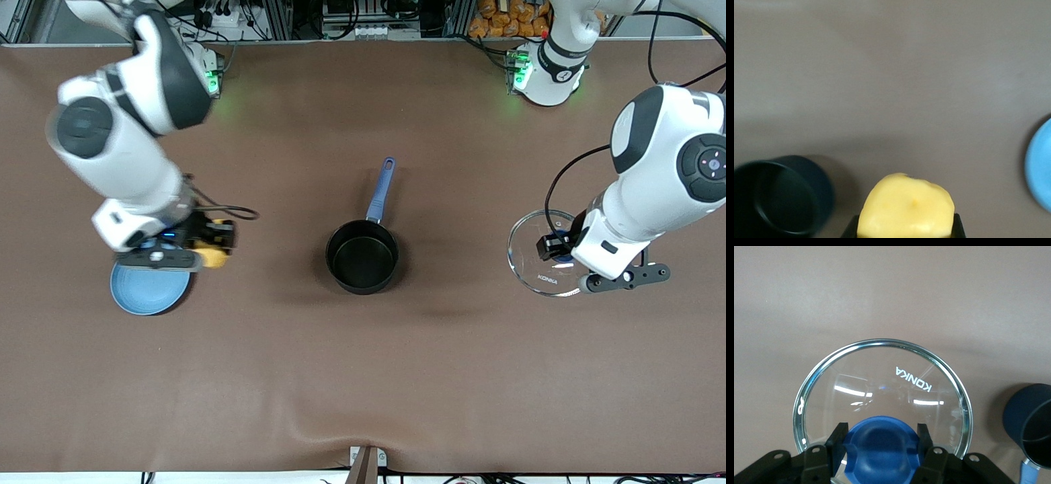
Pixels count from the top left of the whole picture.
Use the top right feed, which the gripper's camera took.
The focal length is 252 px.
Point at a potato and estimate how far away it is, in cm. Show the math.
Location: (903, 228)
Edge pixels: (857, 230), (951, 233)
Span in pixels = √((951 - 857)² + (233 - 230)²) = 94 px
True span ≈ 5.1 cm
Distance = focal length × true span / span in pixels = 252 × 5.1 / 94 = 13.7 cm
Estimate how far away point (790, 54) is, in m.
0.45
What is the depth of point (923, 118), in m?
0.45
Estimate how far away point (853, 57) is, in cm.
44.6
